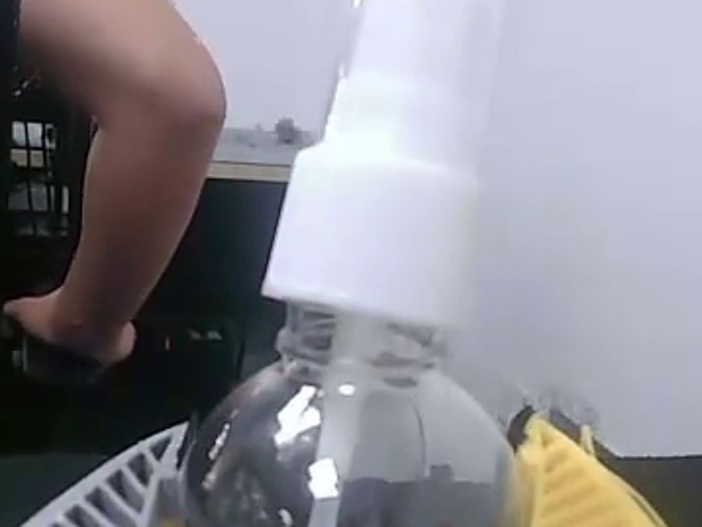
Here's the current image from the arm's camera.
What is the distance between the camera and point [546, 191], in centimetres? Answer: Around 132.3 centimetres.
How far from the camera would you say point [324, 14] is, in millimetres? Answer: Around 1979 millimetres.
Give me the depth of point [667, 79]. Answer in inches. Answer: Around 42.8 inches.
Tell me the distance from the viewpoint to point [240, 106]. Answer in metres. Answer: Around 2.033 metres.
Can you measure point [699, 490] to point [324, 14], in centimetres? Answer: Around 175.4 centimetres.
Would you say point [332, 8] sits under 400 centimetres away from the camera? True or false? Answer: True.
